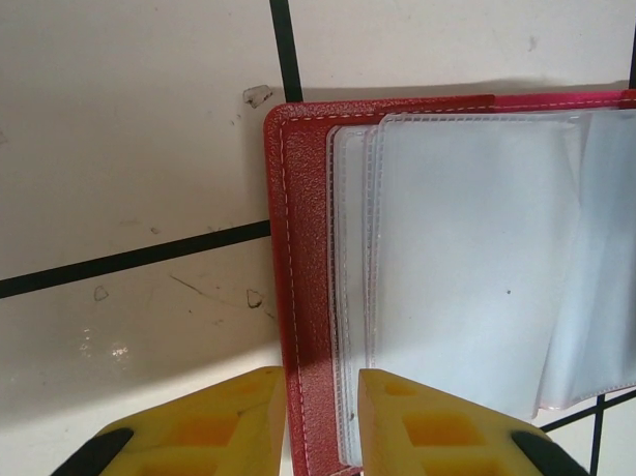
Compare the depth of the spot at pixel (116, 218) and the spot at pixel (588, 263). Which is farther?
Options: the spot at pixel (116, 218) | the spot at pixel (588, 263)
the spot at pixel (588, 263)

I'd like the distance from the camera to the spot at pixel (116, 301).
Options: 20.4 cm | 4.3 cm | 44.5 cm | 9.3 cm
9.3 cm

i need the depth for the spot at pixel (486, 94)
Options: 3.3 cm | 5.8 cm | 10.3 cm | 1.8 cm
10.3 cm

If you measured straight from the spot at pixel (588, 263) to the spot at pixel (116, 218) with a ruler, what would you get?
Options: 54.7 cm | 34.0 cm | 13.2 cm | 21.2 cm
13.2 cm

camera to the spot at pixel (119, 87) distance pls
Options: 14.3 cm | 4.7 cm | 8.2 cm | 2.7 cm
8.2 cm

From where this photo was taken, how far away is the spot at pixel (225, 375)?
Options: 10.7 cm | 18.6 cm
10.7 cm

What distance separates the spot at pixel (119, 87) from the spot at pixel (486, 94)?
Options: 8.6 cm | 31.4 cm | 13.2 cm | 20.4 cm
8.6 cm

